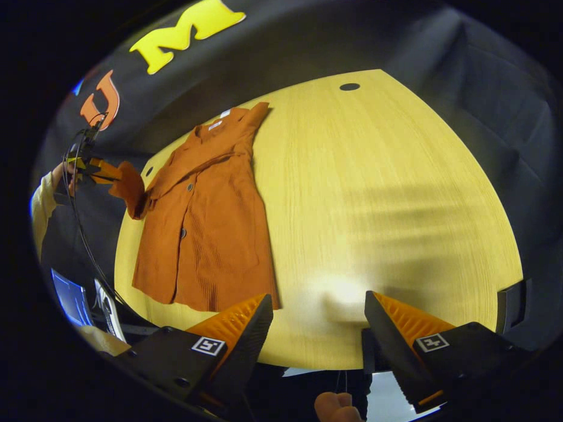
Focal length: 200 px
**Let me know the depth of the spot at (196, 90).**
47.7 centimetres

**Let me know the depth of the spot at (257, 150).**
39.9 centimetres

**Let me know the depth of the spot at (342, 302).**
19.6 centimetres

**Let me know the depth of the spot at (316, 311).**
20.4 centimetres

